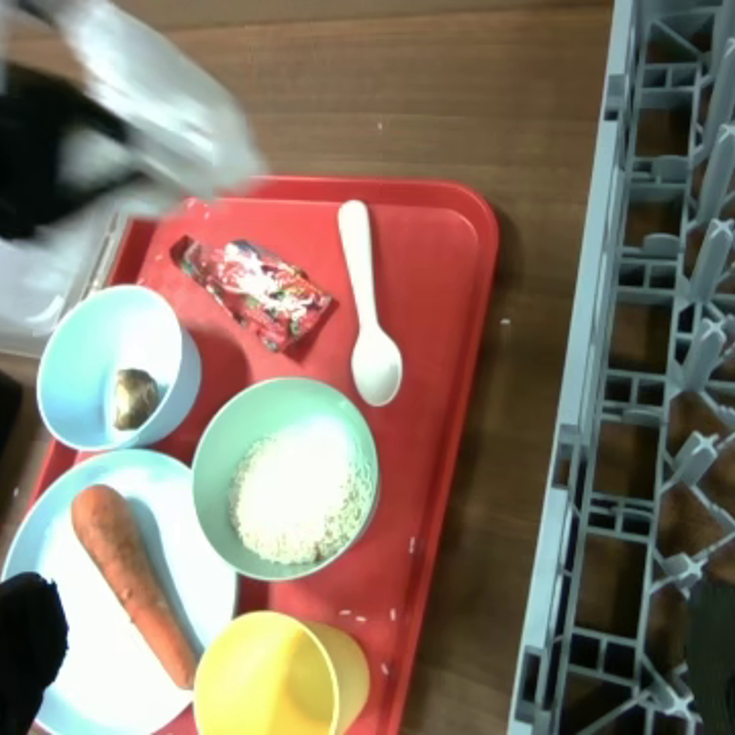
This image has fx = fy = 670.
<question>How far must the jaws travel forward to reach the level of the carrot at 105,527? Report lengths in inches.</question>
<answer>about 10.7 in</answer>
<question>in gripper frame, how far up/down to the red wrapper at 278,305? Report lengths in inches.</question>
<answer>3.4 in down</answer>
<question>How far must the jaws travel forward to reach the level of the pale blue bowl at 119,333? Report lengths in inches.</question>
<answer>about 14.7 in</answer>
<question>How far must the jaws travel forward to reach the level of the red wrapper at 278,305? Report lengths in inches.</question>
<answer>about 14.8 in</answer>
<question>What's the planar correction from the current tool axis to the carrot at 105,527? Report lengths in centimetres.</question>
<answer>17.2 cm to the left, then 20.0 cm down</answer>
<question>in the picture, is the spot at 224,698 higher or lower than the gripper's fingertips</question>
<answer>lower</answer>
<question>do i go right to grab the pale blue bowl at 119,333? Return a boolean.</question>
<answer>false</answer>
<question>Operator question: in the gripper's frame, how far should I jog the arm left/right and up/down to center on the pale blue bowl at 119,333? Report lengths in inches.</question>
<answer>7.2 in to the left, then 4.2 in down</answer>
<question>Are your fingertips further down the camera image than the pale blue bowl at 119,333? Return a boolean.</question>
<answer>true</answer>
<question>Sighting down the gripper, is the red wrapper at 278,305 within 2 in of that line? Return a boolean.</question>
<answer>false</answer>
